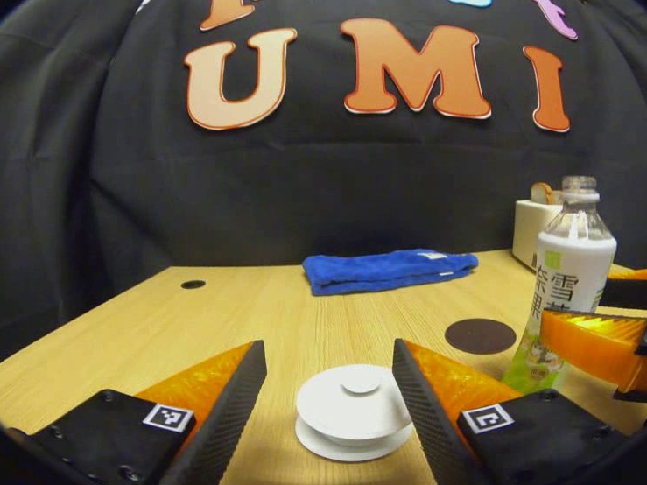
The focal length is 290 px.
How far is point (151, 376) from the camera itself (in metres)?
0.247

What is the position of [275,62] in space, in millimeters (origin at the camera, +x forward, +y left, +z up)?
(566, 126, 515)

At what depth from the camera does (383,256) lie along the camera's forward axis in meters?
0.624

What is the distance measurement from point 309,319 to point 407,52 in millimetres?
718

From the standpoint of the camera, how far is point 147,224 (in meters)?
0.681

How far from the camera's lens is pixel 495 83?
1.700ft

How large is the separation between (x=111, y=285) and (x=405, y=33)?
1.196 meters

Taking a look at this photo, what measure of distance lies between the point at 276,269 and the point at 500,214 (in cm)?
60.5

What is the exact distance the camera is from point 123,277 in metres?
0.705

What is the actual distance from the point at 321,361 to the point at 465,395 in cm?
25.4

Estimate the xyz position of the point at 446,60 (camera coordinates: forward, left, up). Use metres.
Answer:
(0.517, -0.315, 0.519)

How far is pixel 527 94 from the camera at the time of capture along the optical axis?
0.506 meters

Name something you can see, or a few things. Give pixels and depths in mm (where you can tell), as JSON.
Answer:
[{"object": "teacup lid", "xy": [356, 403]}, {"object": "coaster", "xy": [480, 336], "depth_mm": 310}, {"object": "towel", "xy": [387, 269], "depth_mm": 546}]

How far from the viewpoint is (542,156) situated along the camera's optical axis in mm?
545

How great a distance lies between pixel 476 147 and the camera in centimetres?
58.1

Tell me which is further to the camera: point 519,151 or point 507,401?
point 519,151

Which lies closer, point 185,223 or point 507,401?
point 507,401

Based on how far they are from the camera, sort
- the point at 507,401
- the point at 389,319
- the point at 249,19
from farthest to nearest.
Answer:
the point at 249,19 > the point at 389,319 > the point at 507,401
